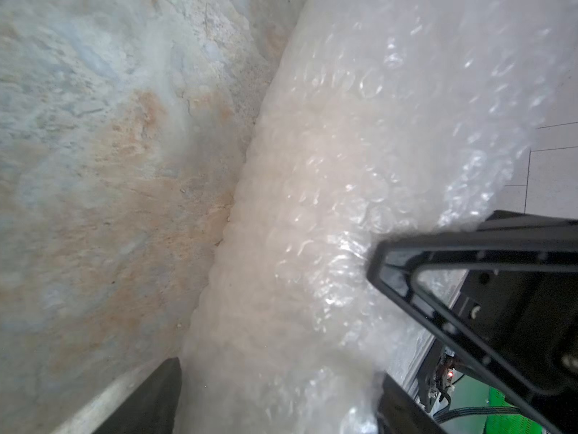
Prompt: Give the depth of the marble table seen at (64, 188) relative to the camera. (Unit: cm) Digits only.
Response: 7.7

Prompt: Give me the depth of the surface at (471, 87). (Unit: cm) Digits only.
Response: 7.6

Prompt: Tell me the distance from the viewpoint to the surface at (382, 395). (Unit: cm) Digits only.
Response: 7.5

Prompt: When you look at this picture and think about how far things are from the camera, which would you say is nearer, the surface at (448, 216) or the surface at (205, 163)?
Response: surface at (448, 216)

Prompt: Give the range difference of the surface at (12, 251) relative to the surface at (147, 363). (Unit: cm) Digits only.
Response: -3.2

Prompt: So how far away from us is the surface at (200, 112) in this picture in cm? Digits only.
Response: 10.8

